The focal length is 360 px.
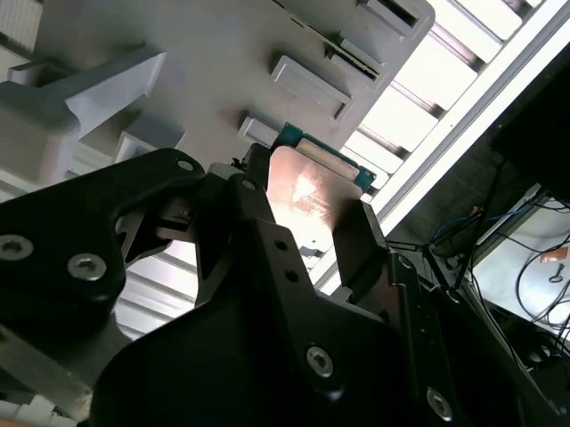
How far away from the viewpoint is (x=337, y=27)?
0.740 ft

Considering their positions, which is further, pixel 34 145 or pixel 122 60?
pixel 122 60

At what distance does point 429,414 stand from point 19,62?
310 mm

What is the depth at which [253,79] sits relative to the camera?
244 mm

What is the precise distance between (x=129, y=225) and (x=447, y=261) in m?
1.393

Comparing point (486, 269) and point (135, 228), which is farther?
point (486, 269)

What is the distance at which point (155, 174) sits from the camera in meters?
0.096

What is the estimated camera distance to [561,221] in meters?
1.137

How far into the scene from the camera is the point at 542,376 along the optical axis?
5.143ft

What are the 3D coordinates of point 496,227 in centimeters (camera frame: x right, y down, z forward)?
(63.2, 4.6, 104.0)

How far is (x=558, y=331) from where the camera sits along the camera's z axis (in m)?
1.442

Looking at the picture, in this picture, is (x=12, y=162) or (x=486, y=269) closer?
(x=12, y=162)

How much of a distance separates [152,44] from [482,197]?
1.286 meters

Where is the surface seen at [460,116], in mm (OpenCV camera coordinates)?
(132, -72, 263)

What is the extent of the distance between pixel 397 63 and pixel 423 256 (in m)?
1.114

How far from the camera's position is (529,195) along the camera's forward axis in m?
0.966

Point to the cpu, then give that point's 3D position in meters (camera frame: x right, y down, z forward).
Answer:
(312,189), at (0.012, -0.009, 0.146)

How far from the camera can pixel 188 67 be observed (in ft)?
0.787
